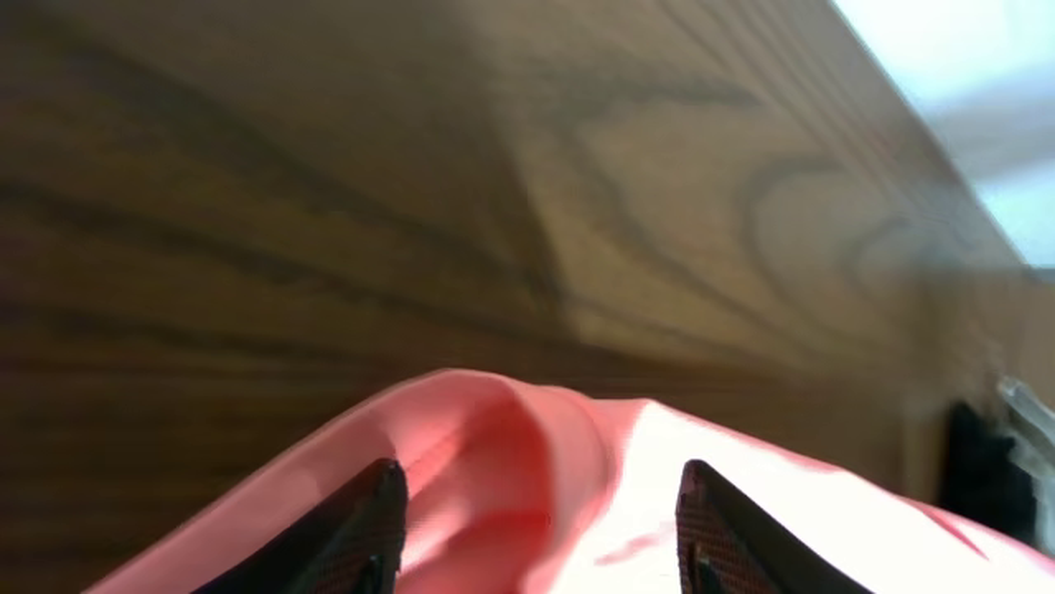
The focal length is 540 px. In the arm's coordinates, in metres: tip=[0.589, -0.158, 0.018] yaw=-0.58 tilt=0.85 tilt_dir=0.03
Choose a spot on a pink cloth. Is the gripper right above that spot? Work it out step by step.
Pink cloth: pixel (544, 467)
Spot straight below the gripper: (490, 473)
Error right in the picture ≈ 0.009 m
Error up in the picture ≈ 0.001 m
Picture right, in the arm's axes = (cos(yaw), sin(yaw)) = (cos(-0.58), sin(-0.58)) = (0.836, -0.548)
Picture up, in the arm's axes = (-sin(yaw), cos(yaw)) = (0.548, 0.836)
Move = error right * picture right + error up * picture up = 0.009 * (0.836, -0.548) + 0.001 * (0.548, 0.836) = (0.008, -0.004) m
New position = tip + move = (0.589, -0.158) + (0.008, -0.004) = (0.597, -0.162) m
Distance to move = sqrt(0.008^2 + (-0.004)^2) = 0.009 m
Lined up (within 0.02 m)? 0.009 < 0.02, so yes
